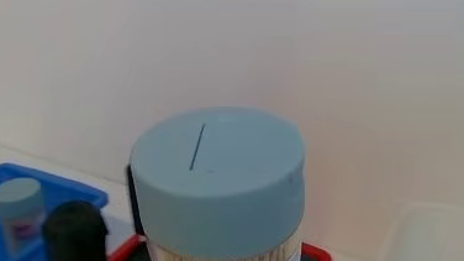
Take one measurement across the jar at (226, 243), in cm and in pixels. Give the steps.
Actual span ≈ 4.1 cm
Edge pixels: (147, 248), (296, 239)
Apparent span = √((296 − 147)² + (248 − 239)²) = 149 px
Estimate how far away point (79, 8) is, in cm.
60.0
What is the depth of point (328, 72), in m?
0.465
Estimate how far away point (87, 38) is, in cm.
61.4
